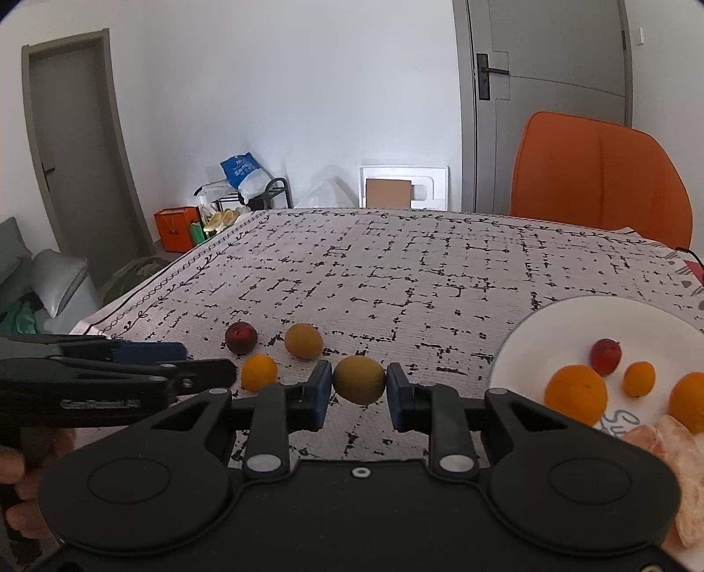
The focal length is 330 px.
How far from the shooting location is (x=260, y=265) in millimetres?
368

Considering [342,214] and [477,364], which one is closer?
[477,364]

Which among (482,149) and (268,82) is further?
(268,82)

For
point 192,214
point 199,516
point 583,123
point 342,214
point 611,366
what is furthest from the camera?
point 192,214

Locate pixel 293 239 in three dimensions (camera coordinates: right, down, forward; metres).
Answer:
(-0.089, -0.066, 0.421)

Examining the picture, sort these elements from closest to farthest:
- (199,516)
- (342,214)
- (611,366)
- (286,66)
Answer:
(199,516), (611,366), (342,214), (286,66)

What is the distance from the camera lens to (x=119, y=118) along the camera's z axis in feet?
6.024

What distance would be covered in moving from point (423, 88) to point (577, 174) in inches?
43.11

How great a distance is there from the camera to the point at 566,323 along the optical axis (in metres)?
0.192

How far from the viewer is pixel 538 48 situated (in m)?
1.031

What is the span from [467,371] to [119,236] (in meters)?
2.828

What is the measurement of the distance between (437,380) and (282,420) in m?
0.151

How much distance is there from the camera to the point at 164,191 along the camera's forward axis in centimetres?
218.9

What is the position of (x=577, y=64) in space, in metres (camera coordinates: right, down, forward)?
(1.007, -1.053, 0.994)

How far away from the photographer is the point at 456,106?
1.343 m

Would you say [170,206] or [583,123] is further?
[170,206]

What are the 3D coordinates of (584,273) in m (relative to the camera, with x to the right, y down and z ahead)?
(0.230, -0.017, 0.283)

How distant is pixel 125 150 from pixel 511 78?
269.9 centimetres

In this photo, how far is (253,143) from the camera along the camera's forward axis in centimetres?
178.9

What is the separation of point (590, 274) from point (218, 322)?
369 mm

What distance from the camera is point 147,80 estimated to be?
1.666 meters

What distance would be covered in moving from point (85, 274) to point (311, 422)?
1.621 metres

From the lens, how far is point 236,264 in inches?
14.96
